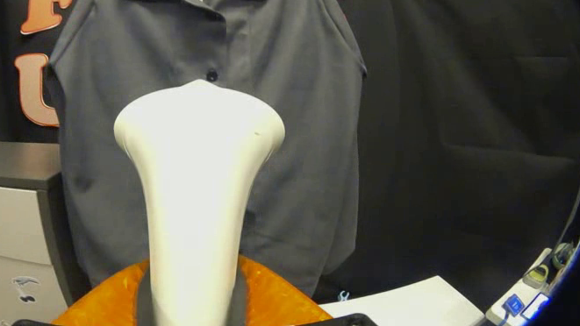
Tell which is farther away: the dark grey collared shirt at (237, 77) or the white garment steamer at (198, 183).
The dark grey collared shirt lies farther out.

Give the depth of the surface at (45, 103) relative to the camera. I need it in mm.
766 mm or so.

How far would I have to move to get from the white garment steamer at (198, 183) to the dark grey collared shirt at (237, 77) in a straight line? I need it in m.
Close to 0.288 m.

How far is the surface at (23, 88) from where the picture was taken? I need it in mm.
Somewhere near 707 mm.

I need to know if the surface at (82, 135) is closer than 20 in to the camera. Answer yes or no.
yes

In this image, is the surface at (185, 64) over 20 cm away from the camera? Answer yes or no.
yes

